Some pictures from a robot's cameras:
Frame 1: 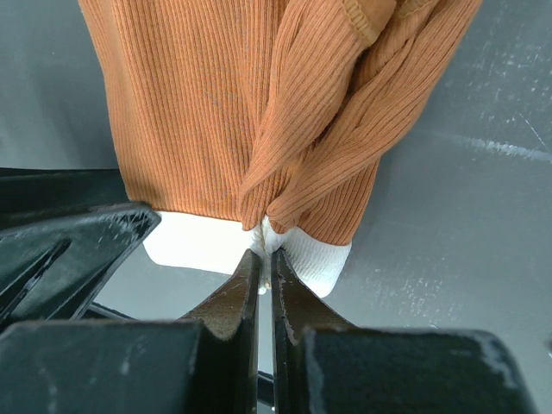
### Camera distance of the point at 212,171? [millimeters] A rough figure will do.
140 millimetres

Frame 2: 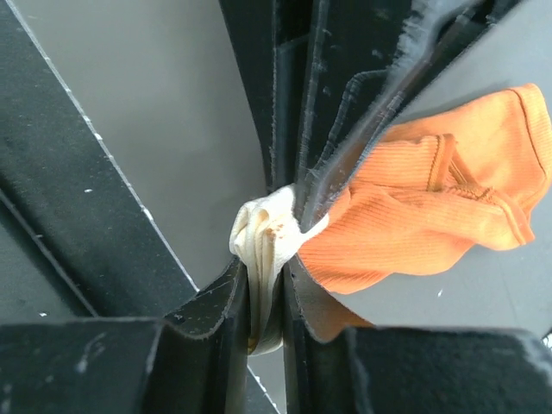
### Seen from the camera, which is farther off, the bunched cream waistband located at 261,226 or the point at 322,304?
the bunched cream waistband located at 261,226

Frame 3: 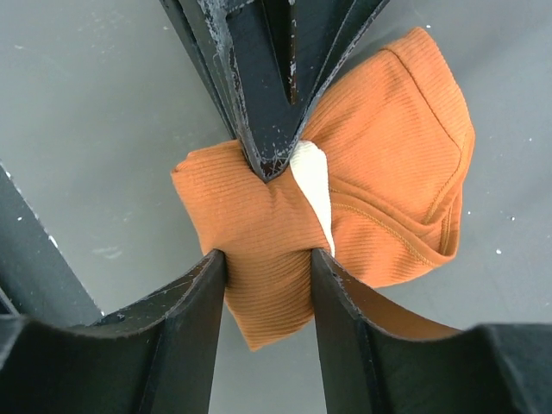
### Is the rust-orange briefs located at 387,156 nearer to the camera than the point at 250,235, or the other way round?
the point at 250,235

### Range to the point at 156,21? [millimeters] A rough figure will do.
151 millimetres

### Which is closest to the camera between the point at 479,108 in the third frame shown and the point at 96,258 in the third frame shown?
the point at 96,258 in the third frame shown

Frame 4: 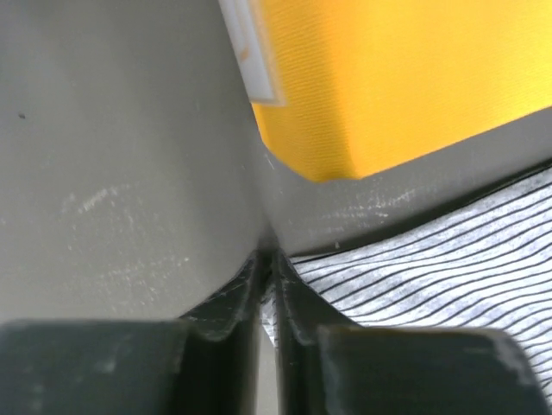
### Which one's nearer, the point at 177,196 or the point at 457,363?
the point at 457,363

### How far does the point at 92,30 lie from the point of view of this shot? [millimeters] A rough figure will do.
119 millimetres

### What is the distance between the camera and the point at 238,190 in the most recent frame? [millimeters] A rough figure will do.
141 millimetres

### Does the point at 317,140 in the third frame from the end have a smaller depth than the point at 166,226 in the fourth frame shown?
yes

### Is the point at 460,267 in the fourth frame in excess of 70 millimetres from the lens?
yes

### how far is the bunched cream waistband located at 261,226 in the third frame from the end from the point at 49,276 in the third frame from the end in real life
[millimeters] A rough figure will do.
82 millimetres

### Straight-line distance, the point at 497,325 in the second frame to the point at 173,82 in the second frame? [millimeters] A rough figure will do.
270 millimetres

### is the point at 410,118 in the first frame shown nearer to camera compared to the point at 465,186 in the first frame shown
yes

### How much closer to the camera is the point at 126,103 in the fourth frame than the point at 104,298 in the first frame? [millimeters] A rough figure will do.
131 millimetres

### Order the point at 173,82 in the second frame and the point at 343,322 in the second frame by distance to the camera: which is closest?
the point at 343,322 in the second frame

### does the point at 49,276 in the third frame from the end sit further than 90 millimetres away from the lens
yes

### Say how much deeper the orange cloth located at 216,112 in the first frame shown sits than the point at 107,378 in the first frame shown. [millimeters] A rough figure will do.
97 millimetres

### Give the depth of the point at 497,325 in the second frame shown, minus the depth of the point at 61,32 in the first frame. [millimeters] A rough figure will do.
102 millimetres

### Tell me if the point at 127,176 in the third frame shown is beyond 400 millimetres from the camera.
no

